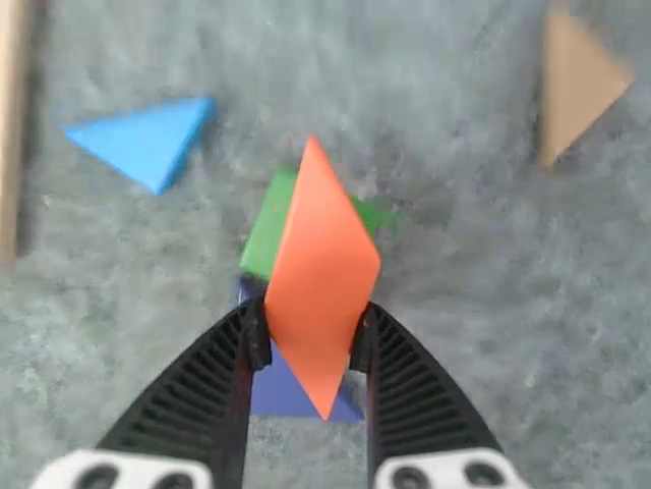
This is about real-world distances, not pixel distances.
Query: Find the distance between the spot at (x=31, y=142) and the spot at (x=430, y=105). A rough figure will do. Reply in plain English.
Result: The vector from the spot at (x=31, y=142) to the spot at (x=430, y=105) has a length of 13 centimetres.
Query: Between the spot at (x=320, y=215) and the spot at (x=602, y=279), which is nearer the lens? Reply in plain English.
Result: Of the spot at (x=602, y=279) and the spot at (x=320, y=215), nearest the camera position is the spot at (x=320, y=215).
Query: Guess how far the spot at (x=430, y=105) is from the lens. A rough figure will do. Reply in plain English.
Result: The depth of the spot at (x=430, y=105) is 15 centimetres.
